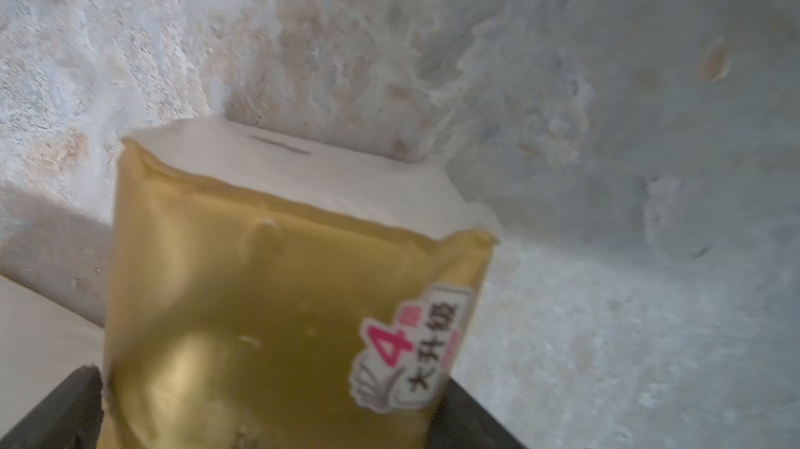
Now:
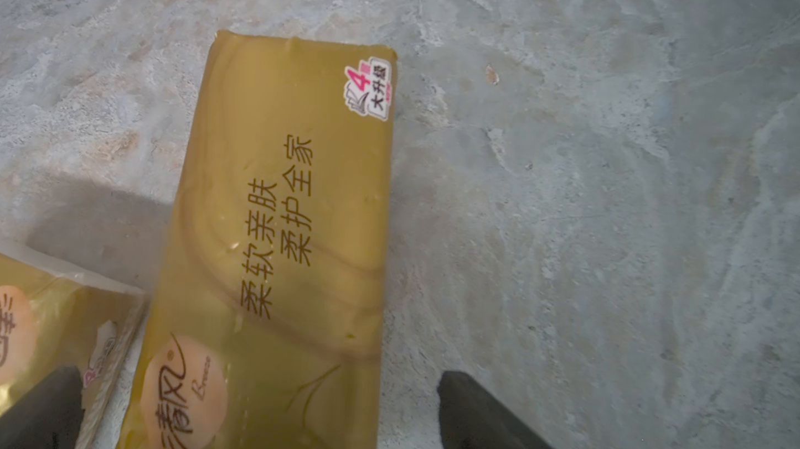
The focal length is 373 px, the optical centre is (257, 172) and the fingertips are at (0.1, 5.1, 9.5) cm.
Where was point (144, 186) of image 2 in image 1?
[105, 211]
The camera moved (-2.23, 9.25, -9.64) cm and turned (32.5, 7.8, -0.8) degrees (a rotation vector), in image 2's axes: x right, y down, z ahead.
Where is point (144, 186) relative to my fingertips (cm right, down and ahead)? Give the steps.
Same point in image 1: (105, 211)
Lens distortion: small
Corrected for the turn = (105, 211) rotated by (-32.5, -7.8, 0.8) degrees = (-17, 481)
Parallax in y = 481 - 186 = 295 px
Pixels from centre = 481 - 172 = 309 px
Depth = (focal length * move down - pixels from centre * move ahead) / parallax = (373 * 9.25 - 309 * (-9.64)) / 295 = (3450.25 - (-2978.76)) / 295 = 6429.01 / 295 = 21.8 cm
Right of the camera = (x - centre x) * depth / focal length = (144 - 257) * 21.8 / 373 = -6.6 cm
Down from the camera = (y - centre y) * depth / focal length = (186 - 172) * 21.8 / 373 = 0.8 cm
Offset = (right, down, depth) - fingertips = (-6.6, 0.8, 21.8) - (0.1, 5.1, 9.5) = (-6.7, -4.3, 12.3) cm
Between the fingers? no
